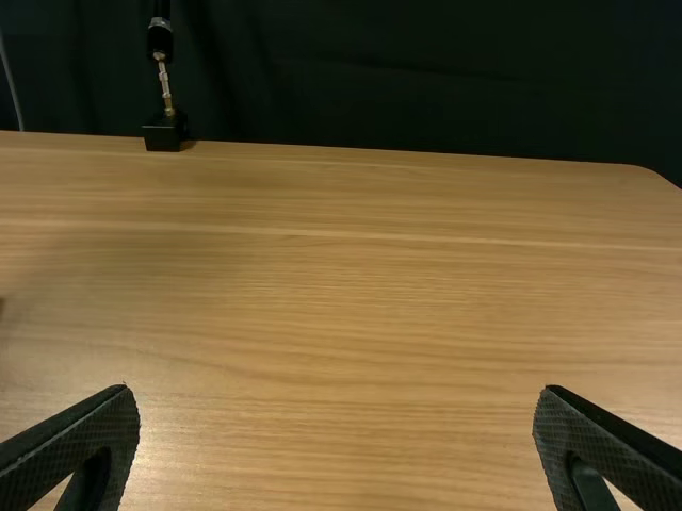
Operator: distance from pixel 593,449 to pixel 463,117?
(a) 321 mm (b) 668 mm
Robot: b
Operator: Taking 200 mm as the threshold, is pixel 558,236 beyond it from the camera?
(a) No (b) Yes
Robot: b
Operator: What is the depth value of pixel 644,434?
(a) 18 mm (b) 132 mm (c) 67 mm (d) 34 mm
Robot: c
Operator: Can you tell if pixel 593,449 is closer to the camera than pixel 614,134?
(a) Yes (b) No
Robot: a
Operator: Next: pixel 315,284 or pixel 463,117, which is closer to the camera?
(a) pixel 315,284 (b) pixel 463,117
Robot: a
